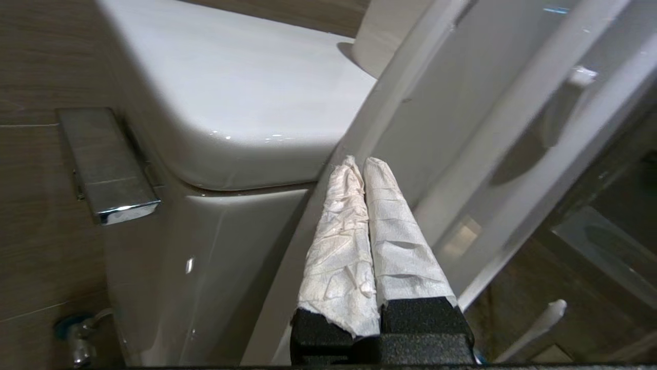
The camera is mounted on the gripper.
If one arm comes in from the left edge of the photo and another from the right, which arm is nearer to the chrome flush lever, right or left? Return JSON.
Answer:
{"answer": "left"}
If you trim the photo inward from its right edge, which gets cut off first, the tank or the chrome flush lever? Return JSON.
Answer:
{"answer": "the tank"}
